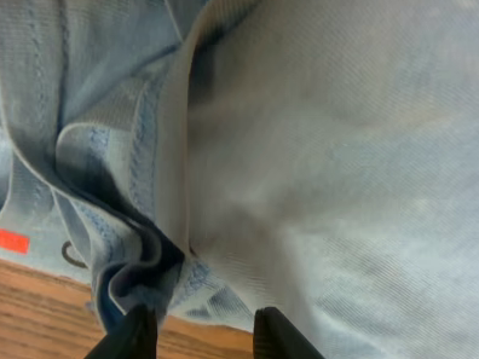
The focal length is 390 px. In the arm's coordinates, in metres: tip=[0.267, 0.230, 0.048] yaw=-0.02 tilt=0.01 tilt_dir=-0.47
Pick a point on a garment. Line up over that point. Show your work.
Garment: pixel (294, 143)
Spot straight below the gripper: (202, 247)
Gap right in the image ≈ 0.027 m
Gap up in the image ≈ 0.033 m
Image right, in the arm's axes = (cos(yaw), sin(yaw)) = (cos(-0.02), sin(-0.02)) = (1.000, -0.020)
Image up, in the arm's axes = (-sin(yaw), cos(yaw)) = (0.020, 1.000)
Move = gap right × image right + gap up × image up = 0.027 × (1.000, -0.020) + 0.033 × (0.020, 1.000) = (0.028, 0.032) m
New position = tip + move = (0.267, 0.230) + (0.028, 0.032) = (0.295, 0.262) m
Distance to move = √(0.028² + 0.032²) = 0.043 m
Lined up to begin with (within 0.02 m)? 0.043 ≥ 0.02, so no
